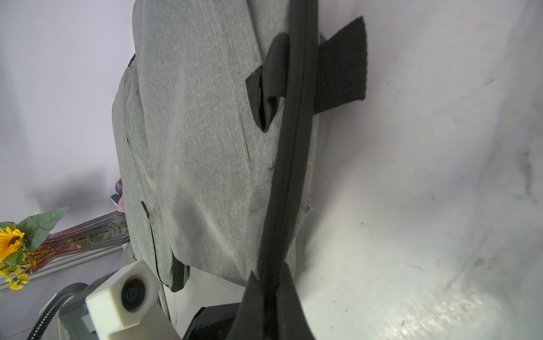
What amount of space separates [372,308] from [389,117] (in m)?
0.121

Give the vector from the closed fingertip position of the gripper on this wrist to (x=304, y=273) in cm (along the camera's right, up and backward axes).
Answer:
(3.2, -3.6, -7.4)

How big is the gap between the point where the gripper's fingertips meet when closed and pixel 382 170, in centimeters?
8.9

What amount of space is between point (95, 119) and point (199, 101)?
0.546 meters

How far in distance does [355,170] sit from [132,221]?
0.491 metres

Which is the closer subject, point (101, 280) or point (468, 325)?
point (468, 325)

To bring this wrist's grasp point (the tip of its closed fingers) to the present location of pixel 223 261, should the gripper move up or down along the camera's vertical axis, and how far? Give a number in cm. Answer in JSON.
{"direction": "down", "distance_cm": 3.0}

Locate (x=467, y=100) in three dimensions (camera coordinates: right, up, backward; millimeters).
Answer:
(94, 30, -90)

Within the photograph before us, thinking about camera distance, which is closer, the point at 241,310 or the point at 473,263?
the point at 241,310

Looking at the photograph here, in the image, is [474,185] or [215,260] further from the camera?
[215,260]

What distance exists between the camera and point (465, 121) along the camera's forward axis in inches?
3.59

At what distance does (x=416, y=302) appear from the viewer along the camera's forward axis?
0.114 m

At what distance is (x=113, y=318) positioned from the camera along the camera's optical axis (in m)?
0.133

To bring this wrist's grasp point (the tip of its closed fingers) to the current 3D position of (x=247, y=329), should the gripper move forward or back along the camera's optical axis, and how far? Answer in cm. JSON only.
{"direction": "back", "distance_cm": 3.5}

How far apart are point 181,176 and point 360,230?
16.3 centimetres

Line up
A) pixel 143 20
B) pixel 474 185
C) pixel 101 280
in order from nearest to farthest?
pixel 474 185 < pixel 101 280 < pixel 143 20

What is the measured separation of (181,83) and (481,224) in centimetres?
22.3

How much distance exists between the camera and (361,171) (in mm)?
126

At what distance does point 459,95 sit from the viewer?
91mm

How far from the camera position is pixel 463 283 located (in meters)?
0.099

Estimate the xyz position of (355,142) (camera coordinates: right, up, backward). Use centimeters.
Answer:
(5.8, 1.6, -12.6)

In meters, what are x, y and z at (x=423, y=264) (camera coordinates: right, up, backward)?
(0.090, -0.052, -0.109)

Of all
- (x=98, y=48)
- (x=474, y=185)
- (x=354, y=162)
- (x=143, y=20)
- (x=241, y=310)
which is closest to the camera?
(x=241, y=310)

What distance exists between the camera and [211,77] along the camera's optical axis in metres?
0.140

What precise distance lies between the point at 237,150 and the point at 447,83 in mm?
121

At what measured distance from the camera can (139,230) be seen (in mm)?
404

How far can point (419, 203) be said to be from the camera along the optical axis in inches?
4.24
